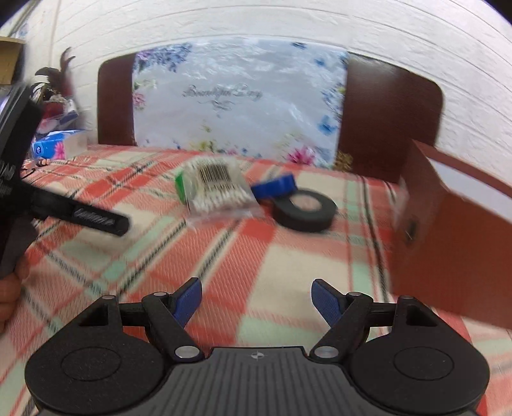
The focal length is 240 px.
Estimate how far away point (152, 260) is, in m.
0.189
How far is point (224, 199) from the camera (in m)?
0.248
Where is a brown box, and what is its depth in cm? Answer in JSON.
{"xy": [452, 249], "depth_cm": 13.2}
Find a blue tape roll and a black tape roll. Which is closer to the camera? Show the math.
Blue tape roll: pixel (283, 185), depth ≈ 27.1 cm
Black tape roll: pixel (292, 217), depth ≈ 24.6 cm
Comparison: 24.6 < 27.1
Closer to the camera: black tape roll
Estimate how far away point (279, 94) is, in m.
0.399
